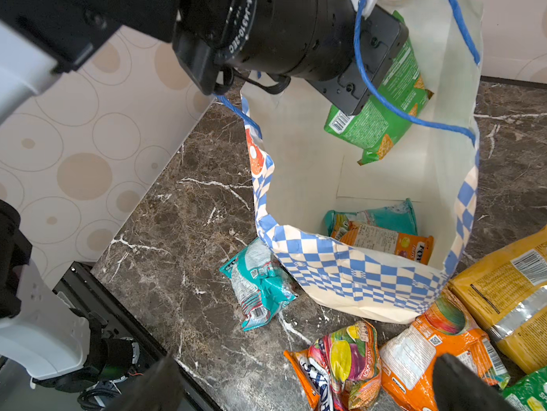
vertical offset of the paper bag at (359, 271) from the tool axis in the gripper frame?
3.7 cm down
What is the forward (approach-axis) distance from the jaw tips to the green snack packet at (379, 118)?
About 22.4 cm
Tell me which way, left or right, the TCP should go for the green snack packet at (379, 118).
Right
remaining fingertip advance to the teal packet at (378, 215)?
About 34.1 cm
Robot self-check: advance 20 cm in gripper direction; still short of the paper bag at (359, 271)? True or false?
False
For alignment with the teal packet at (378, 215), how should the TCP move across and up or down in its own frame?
11.8 cm right, 10.3 cm down
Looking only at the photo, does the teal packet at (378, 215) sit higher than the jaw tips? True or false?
True
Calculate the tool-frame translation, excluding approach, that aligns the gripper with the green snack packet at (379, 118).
7.3 cm right, 5.5 cm up
